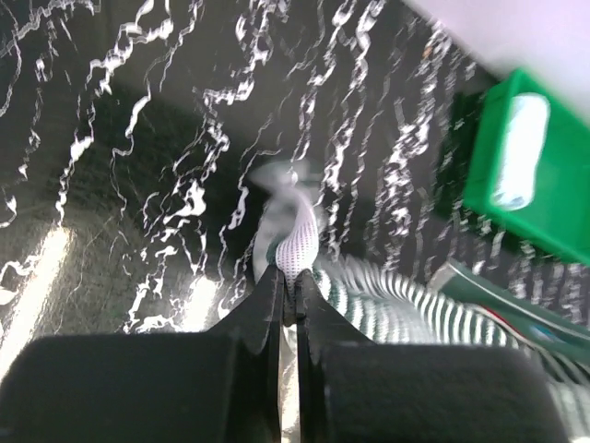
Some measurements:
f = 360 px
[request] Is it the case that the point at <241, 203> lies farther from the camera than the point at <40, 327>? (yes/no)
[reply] Yes.
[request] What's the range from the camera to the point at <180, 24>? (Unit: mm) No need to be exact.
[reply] 404
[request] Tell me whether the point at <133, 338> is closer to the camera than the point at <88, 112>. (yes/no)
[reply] Yes.
